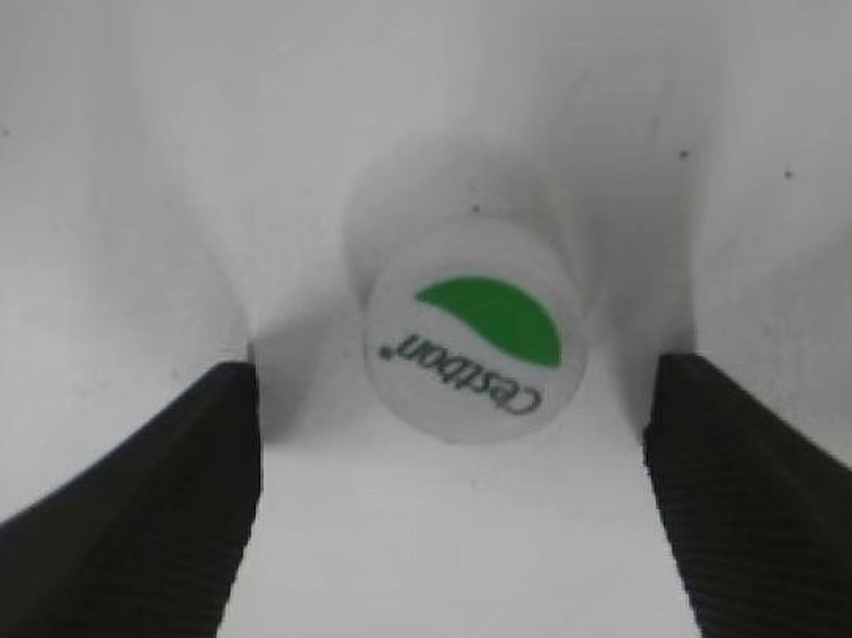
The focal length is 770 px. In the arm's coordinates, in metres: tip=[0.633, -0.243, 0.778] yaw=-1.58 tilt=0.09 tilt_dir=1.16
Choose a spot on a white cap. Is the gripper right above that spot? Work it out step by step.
White cap: at (474, 329)
Going straight down, the gripper lands at: (461, 419)
Error right in the picture ≈ 0.003 m
Error up in the picture ≈ 0.028 m
Picture right, in the arm's axes = (cos(yaw), sin(yaw)) = (cos(-1.58), sin(-1.58)) = (-0.009, -1.000)
Picture up, in the arm's axes = (-sin(yaw), cos(yaw)) = (1.000, -0.009)
Move = error right × picture right + error up × picture up = 0.003 × (-0.009, -1.000) + 0.028 × (1.000, -0.009) = (0.028, -0.003) m
Target = tip + move = (0.633, -0.243) + (0.028, -0.003) = (0.661, -0.246) m
Length of the move = √(0.028² + (-0.003)²) = 0.028 m
Lined up (within 0.02 m)? 0.028 ≥ 0.02, so no
